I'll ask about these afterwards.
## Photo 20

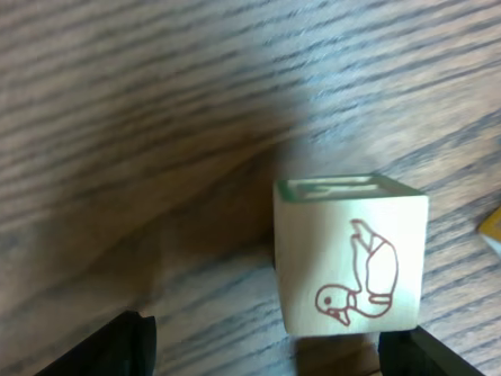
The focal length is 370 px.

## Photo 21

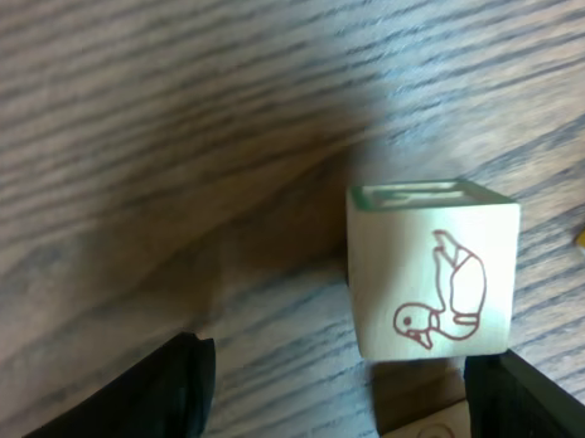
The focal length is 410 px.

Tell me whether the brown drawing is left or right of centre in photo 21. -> right
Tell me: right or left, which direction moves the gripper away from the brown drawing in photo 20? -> left
